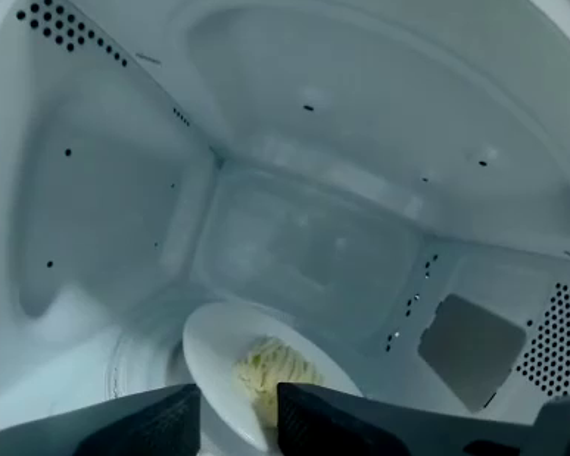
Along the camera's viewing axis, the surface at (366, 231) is 26.5 centimeters out.
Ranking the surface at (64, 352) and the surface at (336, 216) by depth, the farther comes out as the surface at (336, 216).
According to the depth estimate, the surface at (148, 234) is 17.0 centimeters from the camera.
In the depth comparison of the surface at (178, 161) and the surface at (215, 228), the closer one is the surface at (178, 161).
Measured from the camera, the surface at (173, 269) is 22.1 centimeters away.
